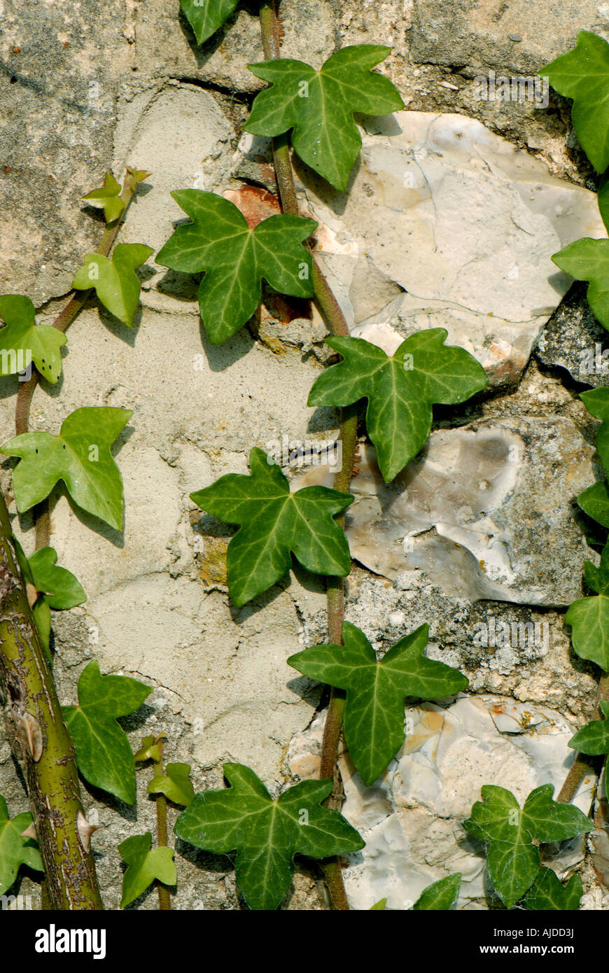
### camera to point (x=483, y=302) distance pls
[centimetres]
I'd estimate 29.6 cm.

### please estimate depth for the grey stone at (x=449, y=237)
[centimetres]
It's 29.7 cm away.

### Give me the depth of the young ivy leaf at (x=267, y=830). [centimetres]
Around 28.7 cm.

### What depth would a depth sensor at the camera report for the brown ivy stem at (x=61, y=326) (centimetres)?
The depth is 29.5 cm.

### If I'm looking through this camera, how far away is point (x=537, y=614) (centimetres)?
30.2 cm from the camera.

